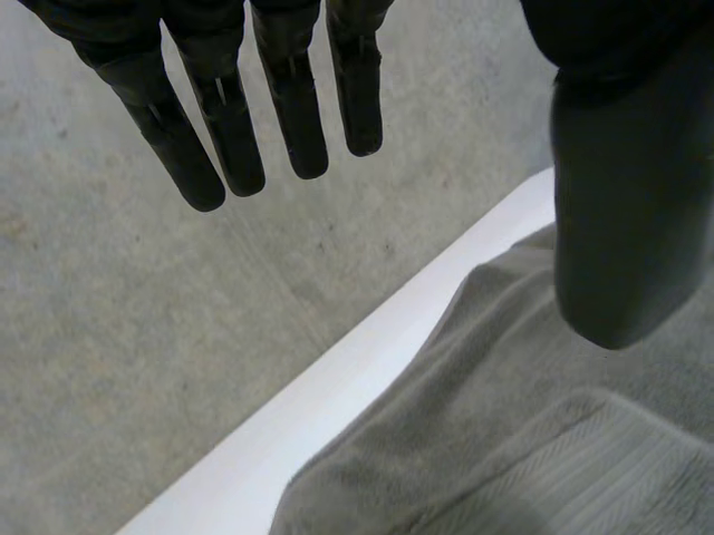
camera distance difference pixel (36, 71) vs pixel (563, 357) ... 23.4 centimeters
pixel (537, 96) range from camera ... 106.3 centimeters
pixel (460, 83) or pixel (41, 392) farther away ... pixel (460, 83)
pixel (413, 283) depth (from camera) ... 80.6 centimeters
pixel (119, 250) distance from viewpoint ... 61.7 centimeters
